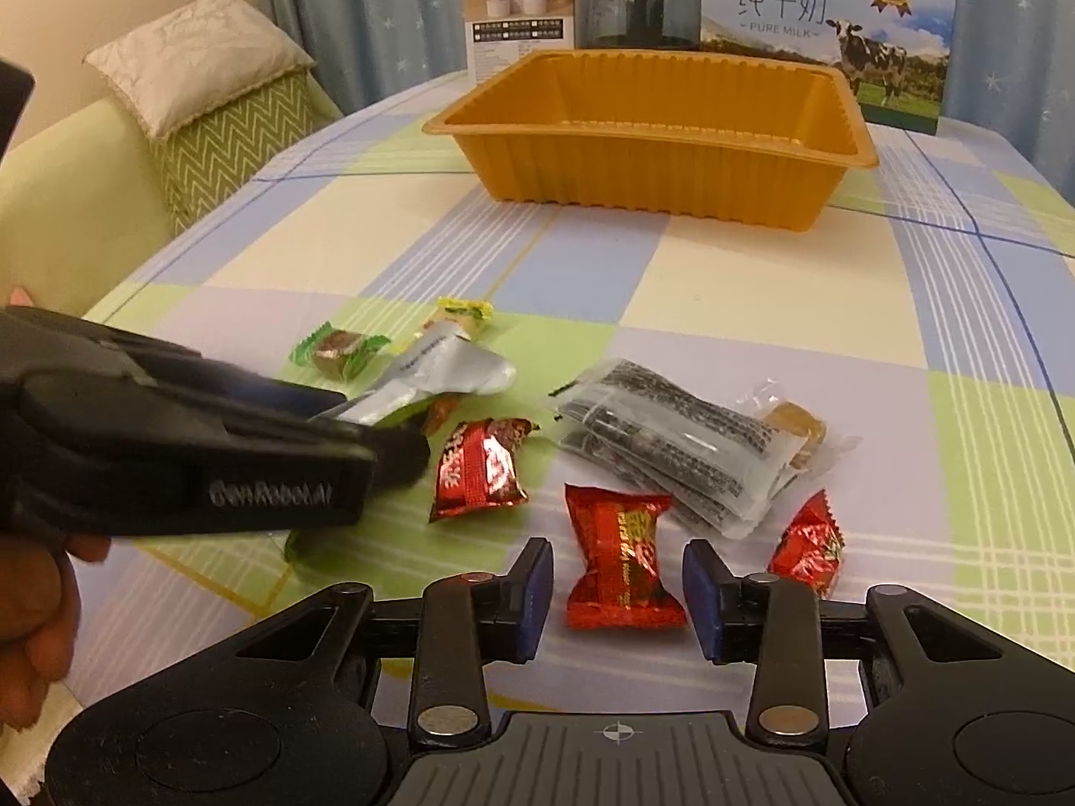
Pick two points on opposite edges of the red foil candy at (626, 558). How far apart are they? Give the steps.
Physical size ~ 3.6 cm
Endpoints: (626, 494), (626, 626)
Apparent size = 626 - 494 = 132 px
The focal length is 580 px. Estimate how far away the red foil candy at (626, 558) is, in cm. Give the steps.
Distance from the camera = focal length * physical size / apparent size = 580 * 3.6 / 132 = 15.8 cm
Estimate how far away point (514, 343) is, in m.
0.261
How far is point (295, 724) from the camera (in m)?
0.051
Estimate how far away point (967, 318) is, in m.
0.274
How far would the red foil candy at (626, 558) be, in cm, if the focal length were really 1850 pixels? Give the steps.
Distance from the camera = focal length * physical size / apparent size = 1850 * 3.6 / 132 = 50.5 cm
